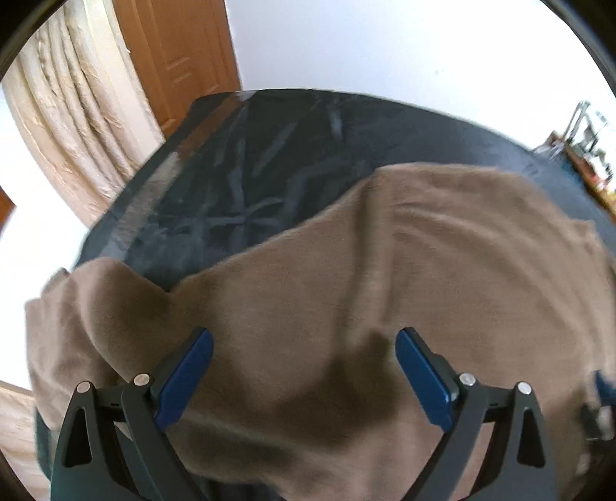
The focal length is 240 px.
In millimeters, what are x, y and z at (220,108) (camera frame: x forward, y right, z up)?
(296, -126, 238)

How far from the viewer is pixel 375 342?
115mm

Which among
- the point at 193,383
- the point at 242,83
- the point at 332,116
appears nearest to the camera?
the point at 193,383

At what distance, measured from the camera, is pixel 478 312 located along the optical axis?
11.7cm

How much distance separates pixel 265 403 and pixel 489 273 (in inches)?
6.55

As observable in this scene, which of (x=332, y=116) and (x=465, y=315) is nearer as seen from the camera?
(x=465, y=315)

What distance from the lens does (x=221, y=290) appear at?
13.7 centimetres

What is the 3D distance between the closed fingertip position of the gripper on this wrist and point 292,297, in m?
0.016

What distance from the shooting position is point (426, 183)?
16.3 centimetres

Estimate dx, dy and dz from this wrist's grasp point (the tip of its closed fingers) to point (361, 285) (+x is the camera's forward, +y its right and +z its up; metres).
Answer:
(0.001, 0.035, 0.021)

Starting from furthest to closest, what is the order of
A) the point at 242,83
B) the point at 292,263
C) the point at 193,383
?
the point at 242,83 → the point at 292,263 → the point at 193,383

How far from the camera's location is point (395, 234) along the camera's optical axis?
0.475 ft

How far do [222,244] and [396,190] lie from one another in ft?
0.444

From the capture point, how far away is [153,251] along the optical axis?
0.168m

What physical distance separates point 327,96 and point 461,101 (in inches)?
54.04

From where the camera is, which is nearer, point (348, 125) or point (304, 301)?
point (304, 301)

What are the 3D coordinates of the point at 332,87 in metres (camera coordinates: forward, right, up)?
(1.167, 0.191, 1.087)

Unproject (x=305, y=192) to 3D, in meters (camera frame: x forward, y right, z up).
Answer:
(0.185, 0.003, 0.056)

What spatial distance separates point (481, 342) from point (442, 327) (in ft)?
0.106

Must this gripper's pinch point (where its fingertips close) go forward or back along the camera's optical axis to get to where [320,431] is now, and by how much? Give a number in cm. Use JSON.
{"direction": "back", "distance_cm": 3.6}

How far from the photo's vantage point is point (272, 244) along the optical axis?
0.497ft

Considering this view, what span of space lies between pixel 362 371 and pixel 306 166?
17.4 cm

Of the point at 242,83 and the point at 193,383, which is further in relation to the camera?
the point at 242,83

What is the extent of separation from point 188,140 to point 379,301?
0.962 ft

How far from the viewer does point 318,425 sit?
9.7 centimetres

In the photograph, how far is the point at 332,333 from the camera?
0.394ft

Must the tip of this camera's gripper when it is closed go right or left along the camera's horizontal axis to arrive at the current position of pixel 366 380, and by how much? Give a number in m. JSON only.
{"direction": "right", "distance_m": 0.033}
